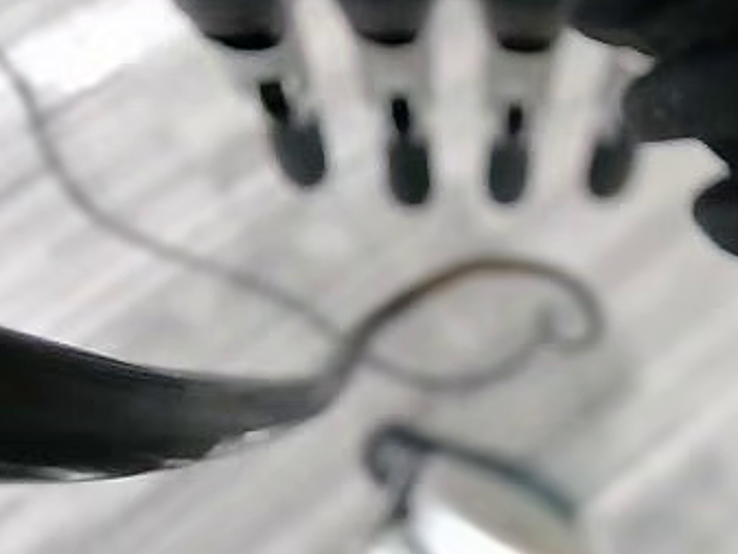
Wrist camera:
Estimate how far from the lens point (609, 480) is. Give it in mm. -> 510
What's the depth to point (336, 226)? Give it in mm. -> 545
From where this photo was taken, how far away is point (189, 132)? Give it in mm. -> 561
